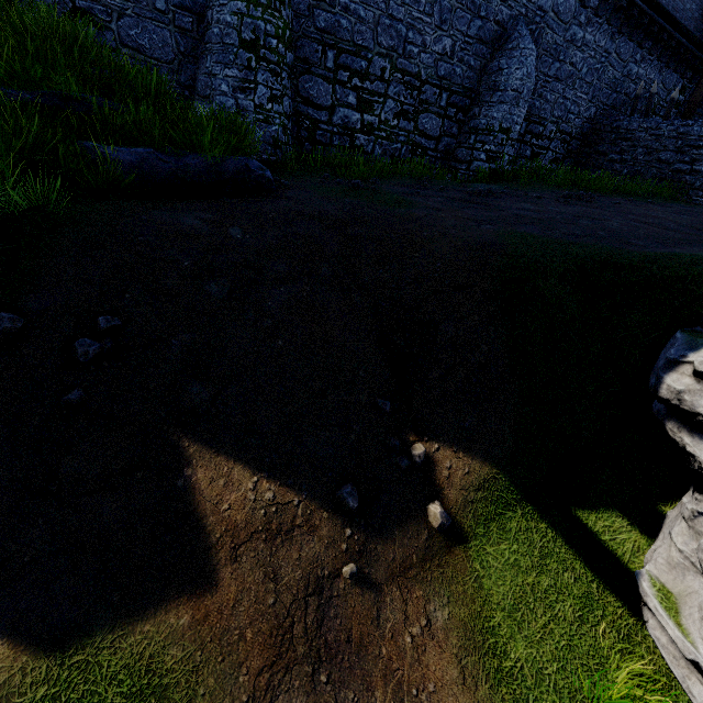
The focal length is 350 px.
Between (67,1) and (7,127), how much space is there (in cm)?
644

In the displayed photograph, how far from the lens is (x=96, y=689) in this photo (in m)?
2.80

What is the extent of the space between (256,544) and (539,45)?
20213mm

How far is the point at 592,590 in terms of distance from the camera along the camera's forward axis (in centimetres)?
466

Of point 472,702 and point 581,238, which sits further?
point 581,238

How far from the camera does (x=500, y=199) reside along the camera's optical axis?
998 cm

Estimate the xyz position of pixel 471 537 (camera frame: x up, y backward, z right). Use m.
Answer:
(-2.55, -4.81, 1.65)

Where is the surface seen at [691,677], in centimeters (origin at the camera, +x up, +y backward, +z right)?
(-330, -356, 345)

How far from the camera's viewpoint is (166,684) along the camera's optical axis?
2949 mm

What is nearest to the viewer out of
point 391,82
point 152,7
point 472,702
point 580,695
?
point 472,702

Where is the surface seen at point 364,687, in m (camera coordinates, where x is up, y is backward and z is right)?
(-3.33, -3.49, 0.13)

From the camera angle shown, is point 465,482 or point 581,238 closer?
point 465,482

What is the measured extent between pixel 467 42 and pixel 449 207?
959cm

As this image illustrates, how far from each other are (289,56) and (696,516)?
1330 cm

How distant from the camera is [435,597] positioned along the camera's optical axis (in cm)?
430

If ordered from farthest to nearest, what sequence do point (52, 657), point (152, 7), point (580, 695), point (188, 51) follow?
point (188, 51), point (152, 7), point (580, 695), point (52, 657)

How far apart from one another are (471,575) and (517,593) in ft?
1.98

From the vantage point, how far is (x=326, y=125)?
12.4m

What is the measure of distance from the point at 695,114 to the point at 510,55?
16.1 meters

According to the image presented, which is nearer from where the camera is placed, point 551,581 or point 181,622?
point 181,622

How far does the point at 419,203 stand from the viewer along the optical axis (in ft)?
27.5

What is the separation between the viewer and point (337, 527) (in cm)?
416

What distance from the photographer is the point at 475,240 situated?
6422 millimetres
